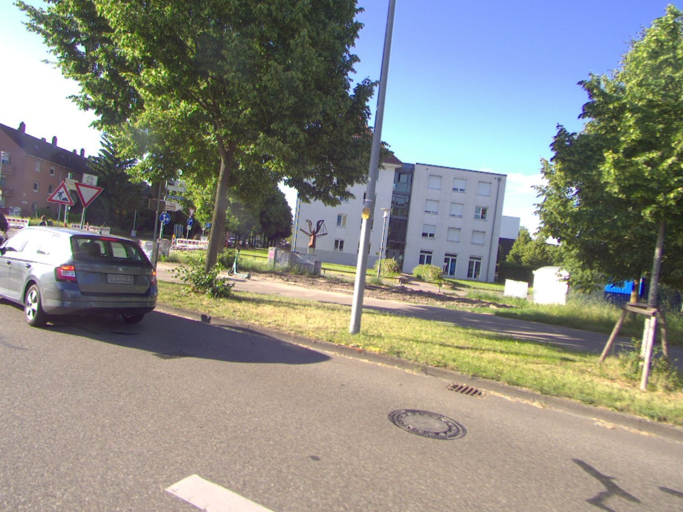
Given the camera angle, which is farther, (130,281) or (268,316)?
(268,316)

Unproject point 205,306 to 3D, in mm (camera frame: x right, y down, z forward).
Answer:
(-3002, 1067, 9432)

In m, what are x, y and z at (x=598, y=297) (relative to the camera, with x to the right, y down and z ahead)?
(13.94, 2.17, 23.61)

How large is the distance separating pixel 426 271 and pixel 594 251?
26.2m

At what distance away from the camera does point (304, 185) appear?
11.5 meters

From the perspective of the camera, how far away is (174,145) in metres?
13.3

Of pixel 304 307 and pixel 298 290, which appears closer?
pixel 304 307

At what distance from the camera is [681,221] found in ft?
22.6

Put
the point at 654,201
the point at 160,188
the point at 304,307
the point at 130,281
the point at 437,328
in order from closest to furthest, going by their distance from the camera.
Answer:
1. the point at 130,281
2. the point at 654,201
3. the point at 437,328
4. the point at 304,307
5. the point at 160,188

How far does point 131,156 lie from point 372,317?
29.6 ft

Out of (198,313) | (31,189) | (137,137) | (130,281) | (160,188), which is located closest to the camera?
(130,281)

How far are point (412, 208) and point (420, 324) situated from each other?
39.5 metres

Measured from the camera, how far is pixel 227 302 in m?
10.7

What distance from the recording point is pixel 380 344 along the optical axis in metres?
7.40

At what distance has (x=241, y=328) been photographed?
26.2 feet

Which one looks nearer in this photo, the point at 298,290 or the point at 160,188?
the point at 160,188

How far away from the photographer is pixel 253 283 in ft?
54.3

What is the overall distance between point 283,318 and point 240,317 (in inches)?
42.0

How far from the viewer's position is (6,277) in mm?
6869

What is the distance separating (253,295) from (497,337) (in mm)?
6571

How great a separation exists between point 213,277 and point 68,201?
8.03 m

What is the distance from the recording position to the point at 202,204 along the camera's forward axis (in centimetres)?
2126

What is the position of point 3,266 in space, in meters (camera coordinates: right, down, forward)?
(-5.53, 0.18, 6.92)
